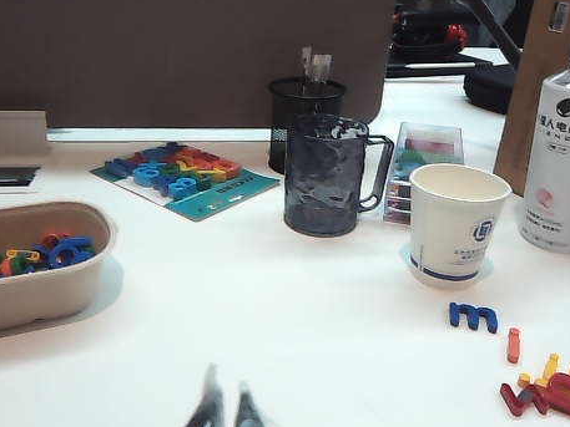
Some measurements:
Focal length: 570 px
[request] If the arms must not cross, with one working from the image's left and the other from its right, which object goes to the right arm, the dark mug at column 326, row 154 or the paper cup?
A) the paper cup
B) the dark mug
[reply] A) the paper cup
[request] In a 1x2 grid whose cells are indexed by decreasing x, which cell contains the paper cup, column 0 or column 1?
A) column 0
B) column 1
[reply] A) column 0
